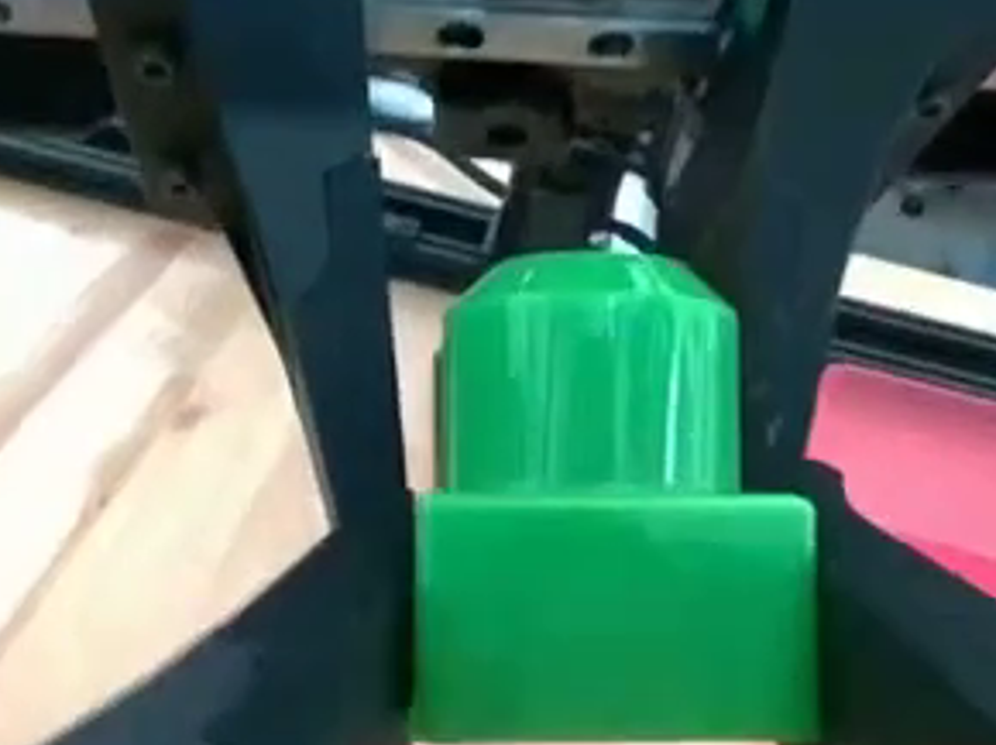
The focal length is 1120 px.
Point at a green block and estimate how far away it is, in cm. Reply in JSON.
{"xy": [616, 609], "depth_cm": 8.6}
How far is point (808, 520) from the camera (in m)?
0.087
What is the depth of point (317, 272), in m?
0.114
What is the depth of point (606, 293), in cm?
9.4
